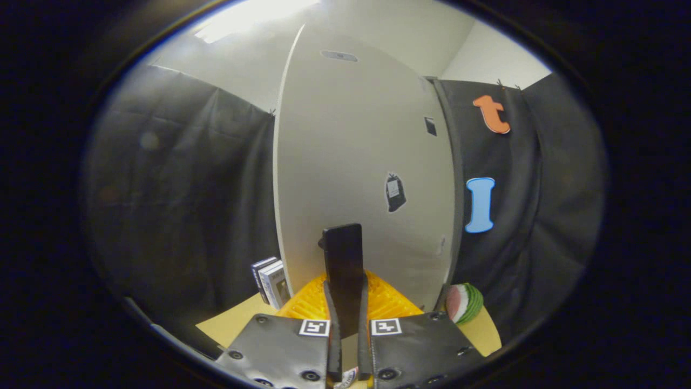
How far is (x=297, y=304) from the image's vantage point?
0.088m

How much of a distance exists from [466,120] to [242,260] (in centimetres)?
145.1

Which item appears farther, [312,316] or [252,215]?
[252,215]

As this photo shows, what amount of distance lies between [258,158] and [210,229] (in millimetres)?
538

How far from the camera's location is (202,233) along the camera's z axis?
60.0 centimetres

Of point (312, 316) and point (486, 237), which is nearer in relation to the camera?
point (312, 316)

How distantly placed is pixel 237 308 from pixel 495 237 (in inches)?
53.28

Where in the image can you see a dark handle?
(342,264)

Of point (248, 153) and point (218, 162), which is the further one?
point (248, 153)

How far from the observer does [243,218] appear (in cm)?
82.3

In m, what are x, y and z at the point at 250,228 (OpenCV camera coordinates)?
(-0.547, 0.169, 0.859)

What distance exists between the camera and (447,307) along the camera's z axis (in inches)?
21.94

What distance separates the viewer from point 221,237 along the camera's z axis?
0.694m

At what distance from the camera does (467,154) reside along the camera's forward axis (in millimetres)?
705

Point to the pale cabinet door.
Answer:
(356,161)

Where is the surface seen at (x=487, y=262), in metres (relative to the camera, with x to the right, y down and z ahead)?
(0.769, 0.394, 0.710)

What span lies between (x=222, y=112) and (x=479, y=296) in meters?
1.590

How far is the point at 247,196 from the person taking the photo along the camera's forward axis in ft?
2.807

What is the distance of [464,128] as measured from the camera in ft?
2.247
